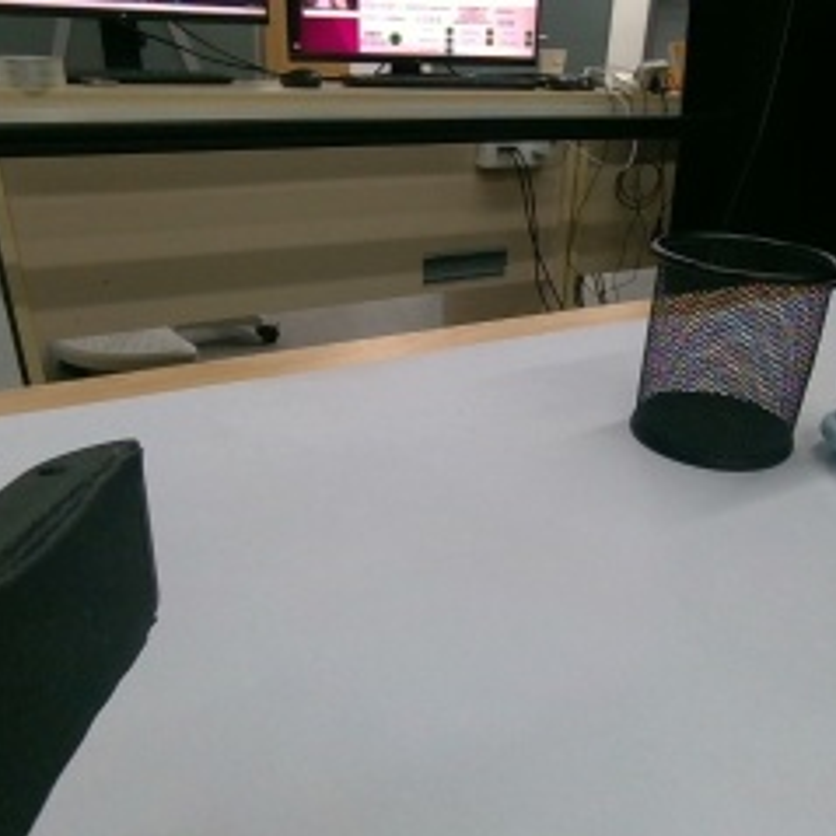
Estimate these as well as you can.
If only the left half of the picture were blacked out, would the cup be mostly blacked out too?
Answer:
no
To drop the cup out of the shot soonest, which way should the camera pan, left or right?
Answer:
left
